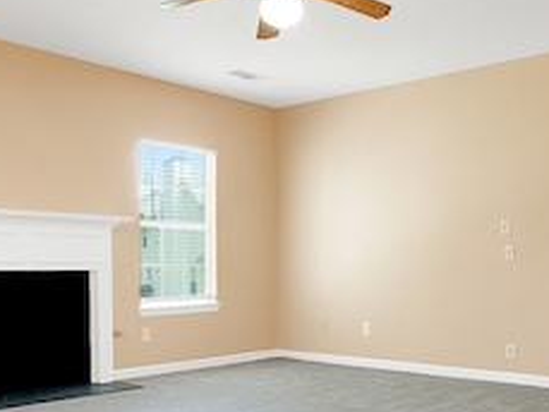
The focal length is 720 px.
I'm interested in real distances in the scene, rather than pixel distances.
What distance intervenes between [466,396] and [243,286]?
2667 mm

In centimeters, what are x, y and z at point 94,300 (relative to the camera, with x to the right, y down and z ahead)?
(-143, 77, 564)

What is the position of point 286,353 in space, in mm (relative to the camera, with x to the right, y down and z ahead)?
(118, 1524, 7211)

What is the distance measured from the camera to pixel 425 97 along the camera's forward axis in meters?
6.35

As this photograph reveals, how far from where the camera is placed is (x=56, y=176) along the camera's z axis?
5.56 meters

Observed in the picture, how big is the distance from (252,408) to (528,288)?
8.06ft

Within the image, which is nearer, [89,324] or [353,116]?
[89,324]

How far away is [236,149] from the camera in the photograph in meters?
7.04

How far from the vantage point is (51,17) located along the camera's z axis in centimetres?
484

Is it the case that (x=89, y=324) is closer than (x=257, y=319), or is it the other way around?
(x=89, y=324)

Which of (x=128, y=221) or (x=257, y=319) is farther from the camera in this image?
(x=257, y=319)

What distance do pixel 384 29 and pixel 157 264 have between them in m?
2.81

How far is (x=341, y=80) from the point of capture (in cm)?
639

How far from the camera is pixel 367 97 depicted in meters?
6.77

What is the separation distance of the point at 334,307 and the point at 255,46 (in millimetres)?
2687

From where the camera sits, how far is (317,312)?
701 cm

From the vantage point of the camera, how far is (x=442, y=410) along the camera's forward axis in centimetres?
448

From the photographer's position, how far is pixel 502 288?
18.8 ft

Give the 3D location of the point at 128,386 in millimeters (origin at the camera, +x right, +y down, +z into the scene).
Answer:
(-1125, 1399, 5379)

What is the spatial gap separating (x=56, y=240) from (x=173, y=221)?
1.37 metres

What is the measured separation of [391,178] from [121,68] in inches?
99.1
